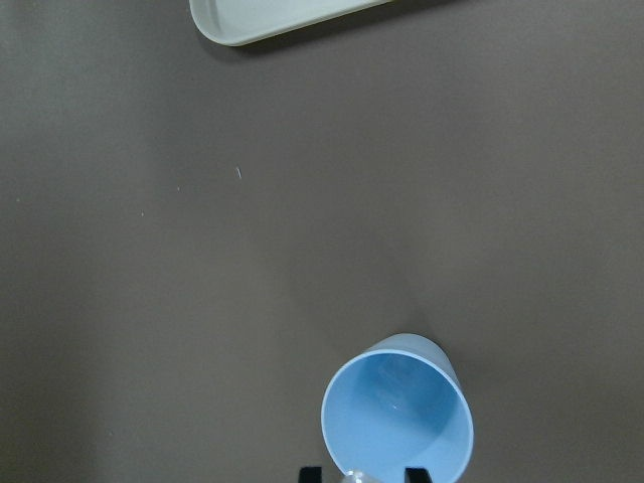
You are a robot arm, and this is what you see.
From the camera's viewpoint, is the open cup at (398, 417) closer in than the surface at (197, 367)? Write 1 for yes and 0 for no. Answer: 1
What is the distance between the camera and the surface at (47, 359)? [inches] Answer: roughly 15.8 in
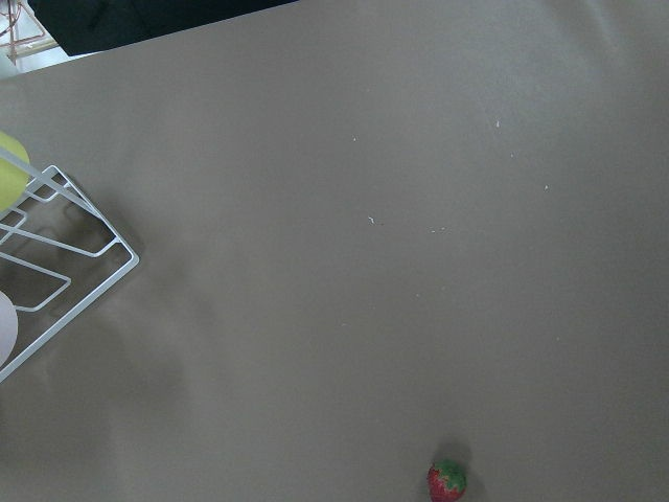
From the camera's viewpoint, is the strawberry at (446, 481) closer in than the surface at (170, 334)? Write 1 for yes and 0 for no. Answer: 1
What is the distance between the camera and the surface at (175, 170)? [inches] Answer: roughly 19.1 in
